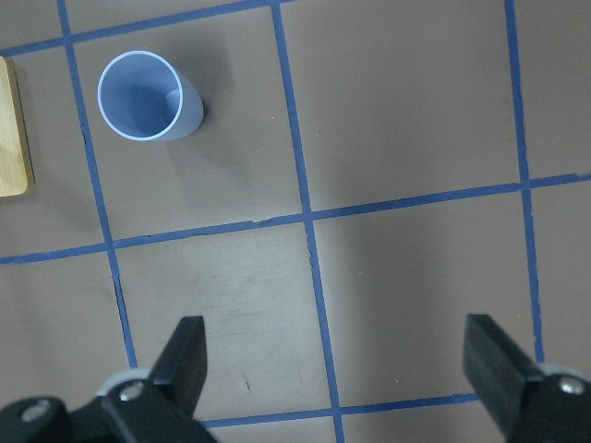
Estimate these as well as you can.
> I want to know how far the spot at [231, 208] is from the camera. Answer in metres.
It's 0.498 metres away.
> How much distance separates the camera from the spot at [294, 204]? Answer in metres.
Looks like 0.491 metres.
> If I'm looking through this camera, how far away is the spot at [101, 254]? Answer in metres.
Depth: 0.517 metres.
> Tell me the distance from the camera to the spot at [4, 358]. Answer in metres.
It's roughly 0.545 metres from the lens.
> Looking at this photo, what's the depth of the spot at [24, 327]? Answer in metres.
Roughly 0.537 metres.
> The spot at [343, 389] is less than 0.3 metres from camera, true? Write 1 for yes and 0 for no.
0
